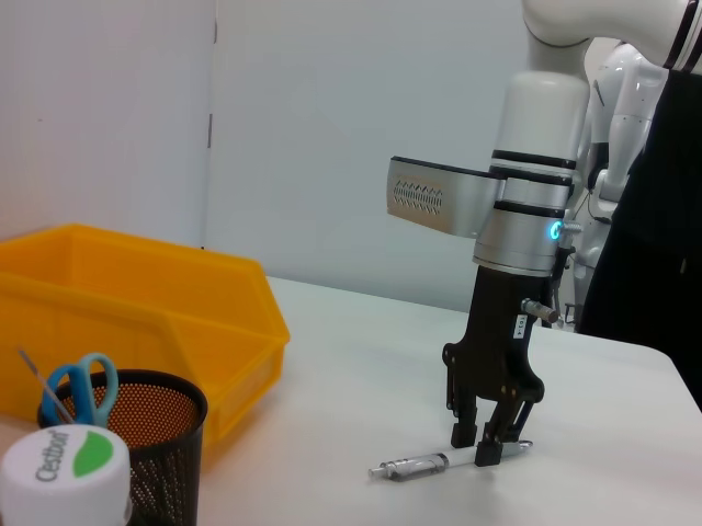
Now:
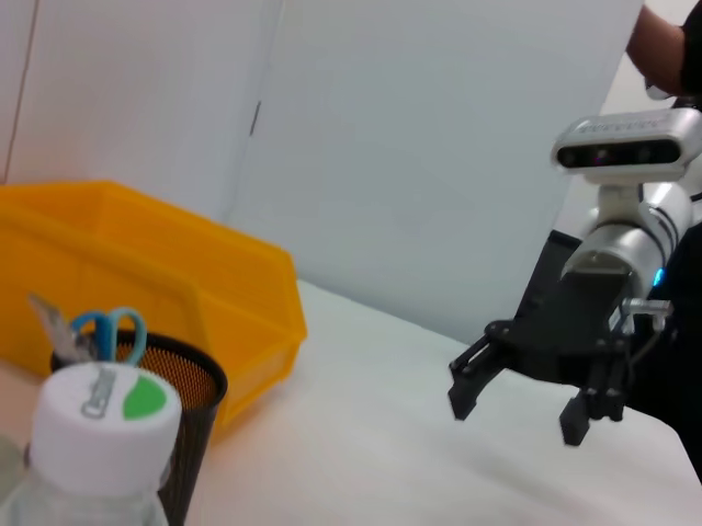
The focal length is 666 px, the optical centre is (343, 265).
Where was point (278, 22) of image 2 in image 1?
[213, 34]
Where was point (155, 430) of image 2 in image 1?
[105, 482]
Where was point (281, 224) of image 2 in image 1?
[255, 229]
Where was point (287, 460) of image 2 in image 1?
[289, 460]
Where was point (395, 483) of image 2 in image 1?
[395, 463]
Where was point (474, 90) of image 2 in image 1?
[415, 66]
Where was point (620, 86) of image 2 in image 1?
hidden
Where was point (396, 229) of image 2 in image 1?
[366, 214]
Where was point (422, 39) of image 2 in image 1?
[356, 26]
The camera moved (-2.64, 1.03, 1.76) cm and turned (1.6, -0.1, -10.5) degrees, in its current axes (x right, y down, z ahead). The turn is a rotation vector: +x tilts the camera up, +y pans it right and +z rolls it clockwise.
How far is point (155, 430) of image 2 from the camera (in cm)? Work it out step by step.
Same point in image 1: (105, 482)
Lens distortion: small
Without the rotation = (105, 482) rotated by (-1.6, 0.1, 10.5) degrees = (67, 455)
Disparity in x = 67 - 155 = -88 px
Pixels from centre = 67 - 343 = -276 px
Depth = (focal length * move right - pixels from centre * move ahead) / disparity = (666 * (-2.64) - (-276) * 1.76) / (-88) = (-1758.24 - (-485.76)) / (-88) = -1272.48 / (-88) = 14.5 cm
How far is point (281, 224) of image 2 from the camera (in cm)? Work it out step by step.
Same point in image 1: (255, 229)
Lens distortion: small
Without the rotation = (255, 229) rotated by (-1.6, 0.1, 10.5) degrees = (263, 232)
Disparity in x = 263 - 281 = -18 px
Pixels from centre = 263 - 343 = -80 px
Depth = (focal length * move right - pixels from centre * move ahead) / disparity = (666 * (-2.64) - (-80) * 1.76) / (-18) = (-1758.24 - (-140.8)) / (-18) = -1617.44 / (-18) = 89.9 cm
